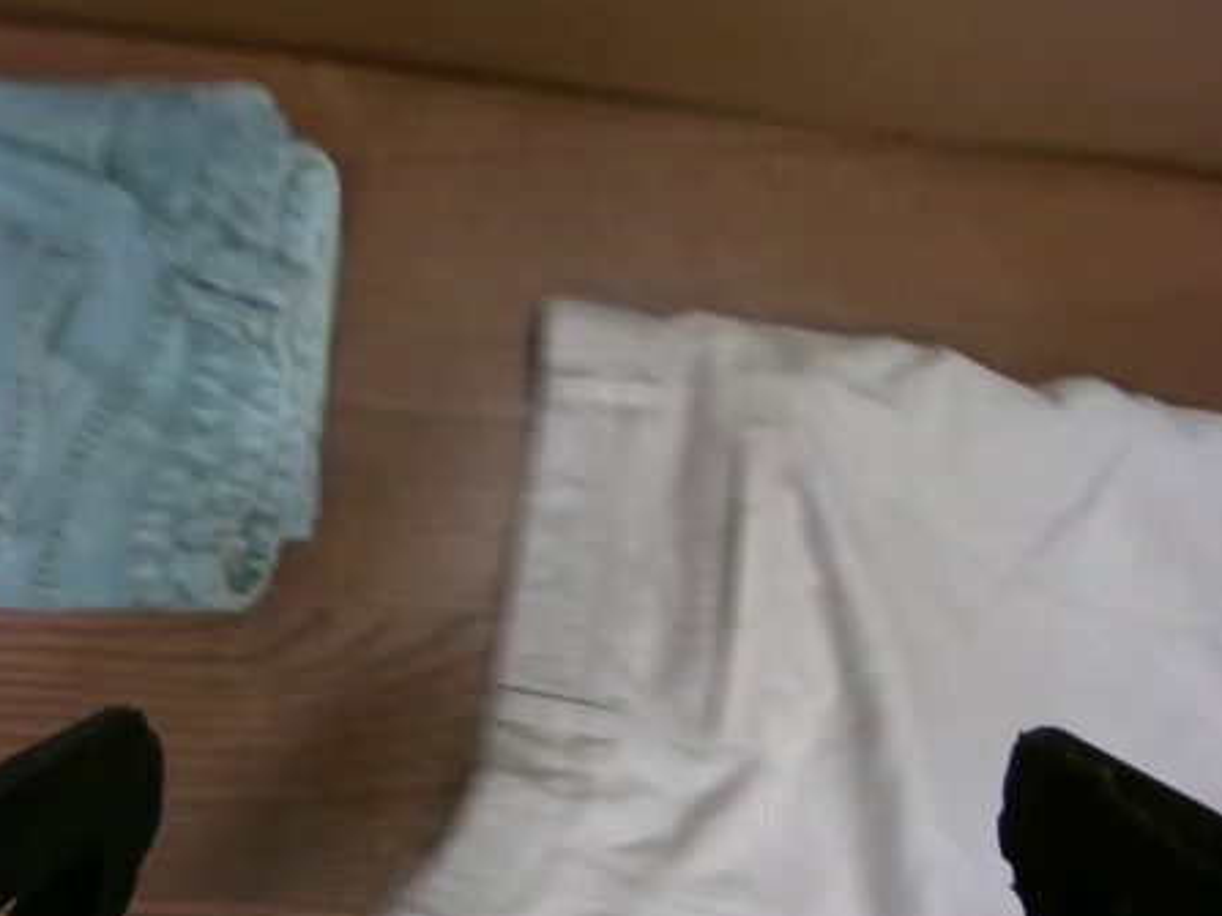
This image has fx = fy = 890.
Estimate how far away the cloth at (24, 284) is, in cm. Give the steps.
Physical size ~ 21.6 cm
Edge pixels: (24, 83), (24, 605)
Apparent size = 605 - 83 = 522 px
Distance from the camera = focal length * physical size / apparent size = 890 * 21.6 / 522 = 36.8 cm
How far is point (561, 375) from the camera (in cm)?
42.1
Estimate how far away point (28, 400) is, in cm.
35.2
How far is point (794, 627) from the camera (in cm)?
41.4
